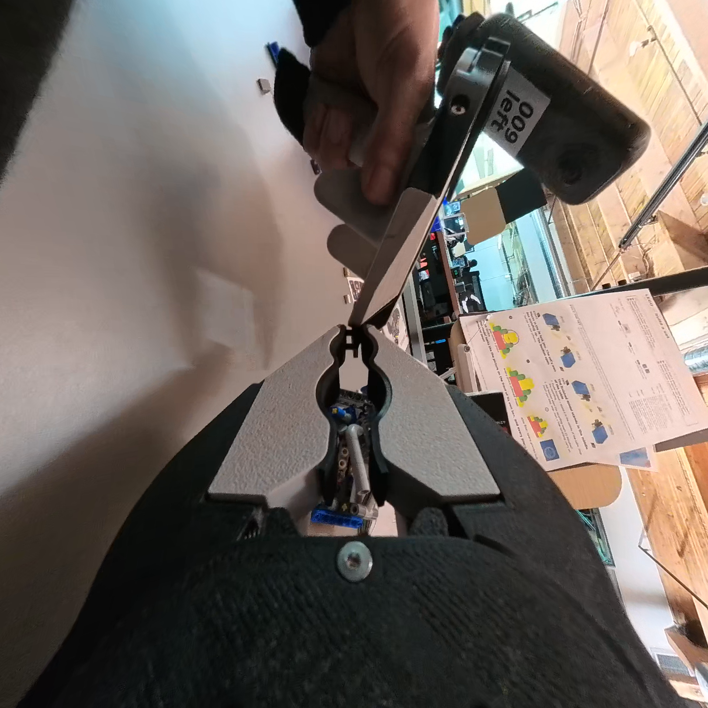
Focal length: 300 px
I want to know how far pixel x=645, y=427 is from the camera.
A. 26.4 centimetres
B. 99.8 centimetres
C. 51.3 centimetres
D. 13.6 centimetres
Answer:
C
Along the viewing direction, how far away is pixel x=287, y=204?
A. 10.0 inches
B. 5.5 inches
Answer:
A
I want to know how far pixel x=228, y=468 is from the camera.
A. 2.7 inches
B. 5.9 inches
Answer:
A
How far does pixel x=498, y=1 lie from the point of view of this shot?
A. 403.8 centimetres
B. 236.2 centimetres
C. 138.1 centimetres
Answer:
A
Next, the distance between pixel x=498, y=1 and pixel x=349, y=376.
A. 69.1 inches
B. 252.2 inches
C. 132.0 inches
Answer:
B
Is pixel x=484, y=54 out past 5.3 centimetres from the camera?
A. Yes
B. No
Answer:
A
